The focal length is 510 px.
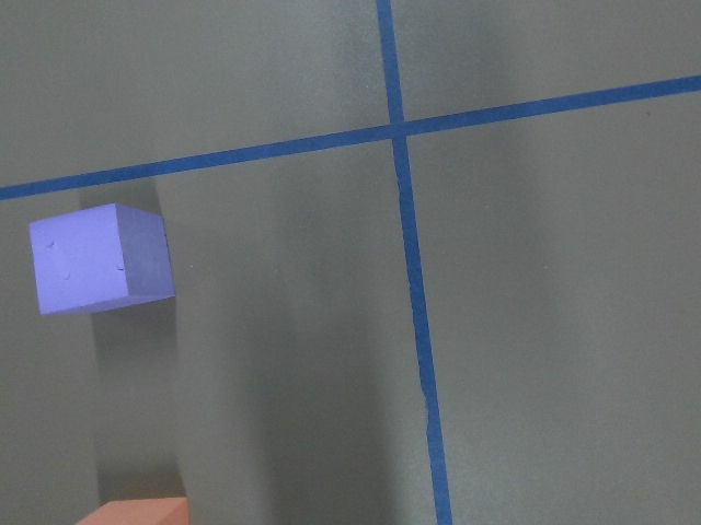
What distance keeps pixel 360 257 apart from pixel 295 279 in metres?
0.048

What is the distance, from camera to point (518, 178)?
346mm

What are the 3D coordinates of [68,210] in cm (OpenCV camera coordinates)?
(-20.3, -3.6, 36.2)

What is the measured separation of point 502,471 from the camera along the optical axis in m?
0.334

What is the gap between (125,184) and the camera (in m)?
0.361

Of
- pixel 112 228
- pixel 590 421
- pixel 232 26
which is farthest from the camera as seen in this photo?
pixel 232 26

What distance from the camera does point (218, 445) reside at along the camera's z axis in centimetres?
34.5

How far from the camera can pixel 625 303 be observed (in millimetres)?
337

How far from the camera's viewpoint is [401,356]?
34.3 cm

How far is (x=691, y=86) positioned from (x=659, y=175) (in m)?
0.065

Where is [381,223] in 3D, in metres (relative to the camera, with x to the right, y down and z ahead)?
(0.021, -0.026, 0.349)

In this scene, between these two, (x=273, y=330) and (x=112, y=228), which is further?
(x=273, y=330)

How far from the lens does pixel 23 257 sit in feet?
1.185

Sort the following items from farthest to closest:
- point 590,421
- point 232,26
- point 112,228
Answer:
1. point 232,26
2. point 590,421
3. point 112,228

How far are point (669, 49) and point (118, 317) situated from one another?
42.5 cm

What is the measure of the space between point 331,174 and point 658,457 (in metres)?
0.288

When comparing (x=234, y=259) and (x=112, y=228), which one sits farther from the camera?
(x=234, y=259)

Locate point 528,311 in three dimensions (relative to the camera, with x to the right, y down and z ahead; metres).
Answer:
(0.120, 0.034, 0.340)

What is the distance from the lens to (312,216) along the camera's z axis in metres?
0.352

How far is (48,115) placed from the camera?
14.46 inches

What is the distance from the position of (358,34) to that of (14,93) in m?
0.256

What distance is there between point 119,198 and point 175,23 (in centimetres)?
13.4
